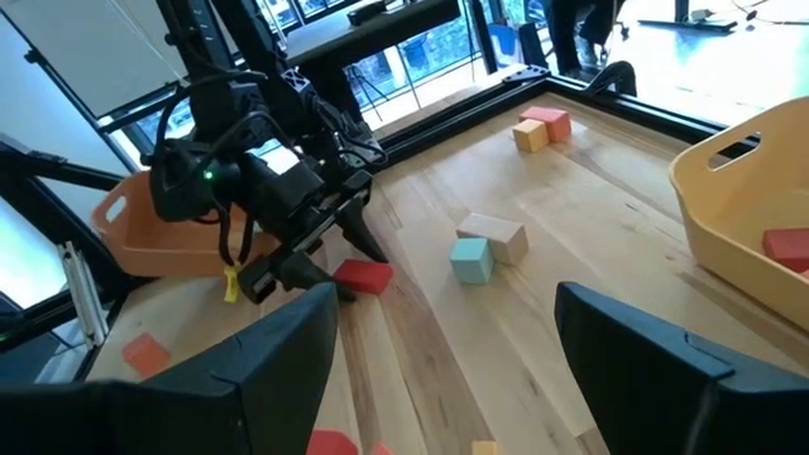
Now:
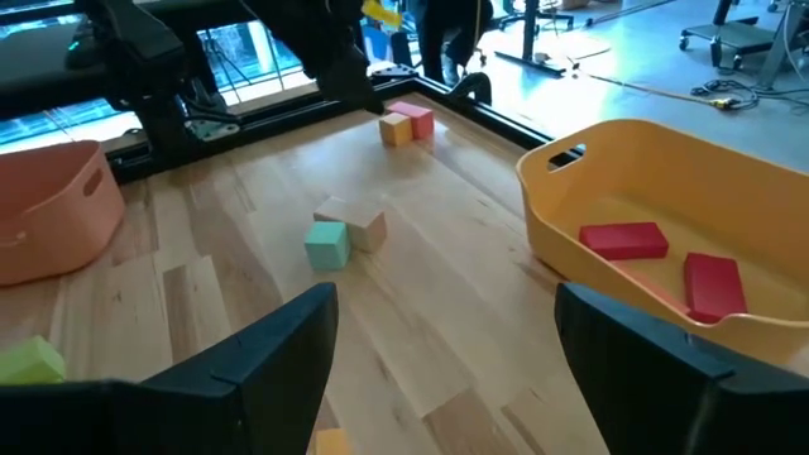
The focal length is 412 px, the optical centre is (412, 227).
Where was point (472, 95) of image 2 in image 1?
[612, 87]
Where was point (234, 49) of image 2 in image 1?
[371, 69]
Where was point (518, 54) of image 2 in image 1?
[670, 18]
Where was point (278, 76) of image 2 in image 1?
[412, 88]
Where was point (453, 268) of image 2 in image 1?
[601, 281]
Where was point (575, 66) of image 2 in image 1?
[751, 15]
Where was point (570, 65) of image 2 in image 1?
[743, 15]
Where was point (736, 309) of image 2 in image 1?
out of view
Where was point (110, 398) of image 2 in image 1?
on the gripper
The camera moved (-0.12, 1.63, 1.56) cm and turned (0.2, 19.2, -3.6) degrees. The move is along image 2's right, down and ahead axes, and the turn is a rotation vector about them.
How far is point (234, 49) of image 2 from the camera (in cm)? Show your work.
Same point in image 1: (371, 69)
Lens distortion: small
Corrected for the turn = (371, 69) rotated by (-0.2, -19.2, 3.6) degrees = (233, 49)
Disparity in x = 233 − 234 = -1 px, too small to triangulate
Depth ≈ 310.3 cm
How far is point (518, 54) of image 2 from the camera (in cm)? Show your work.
Same point in image 1: (670, 18)
Lens distortion: small
Corrected for the turn = (670, 18) rotated by (-0.2, -19.2, 3.6) degrees = (516, 58)
Disparity in y = 58 − 54 = 4 px, too small to triangulate
Depth ≈ 326.2 cm
